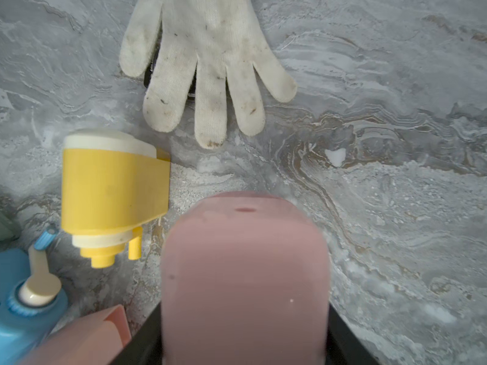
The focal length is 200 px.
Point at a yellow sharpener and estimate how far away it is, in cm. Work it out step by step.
Position in the image: (117, 171)
Endpoints: (113, 263), (117, 131)
Span in pixels = sqrt((117 - 113)**2 + (263 - 131)**2) = 132 px
Real span ~ 8.5 cm
Distance = focal length * real span / span in pixels = 200 * 8.5 / 132 = 12.9 cm
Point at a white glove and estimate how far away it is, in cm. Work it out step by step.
Position in the image: (214, 39)
Endpoints: (147, 90), (263, 36)
Span in pixels = sqrt((263 - 147)**2 + (90 - 36)**2) = 128 px
Real span ~ 11.9 cm
Distance = focal length * real span / span in pixels = 200 * 11.9 / 128 = 18.6 cm
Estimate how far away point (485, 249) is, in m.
0.213
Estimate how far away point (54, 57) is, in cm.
21.2
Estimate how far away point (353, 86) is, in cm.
21.8
